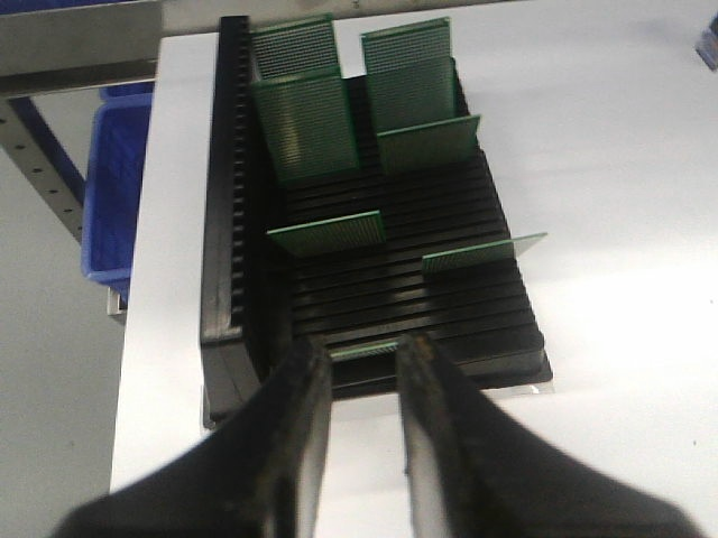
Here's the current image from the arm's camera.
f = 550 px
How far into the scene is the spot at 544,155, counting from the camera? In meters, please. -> 0.429 metres
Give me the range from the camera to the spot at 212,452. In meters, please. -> 0.072 metres
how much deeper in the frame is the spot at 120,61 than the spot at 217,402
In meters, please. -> 0.244 metres
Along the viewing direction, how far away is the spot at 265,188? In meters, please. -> 0.355 metres
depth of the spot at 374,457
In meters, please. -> 0.312 metres
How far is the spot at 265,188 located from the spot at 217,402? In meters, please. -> 0.135 metres
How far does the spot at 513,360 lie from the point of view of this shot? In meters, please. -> 0.310 metres
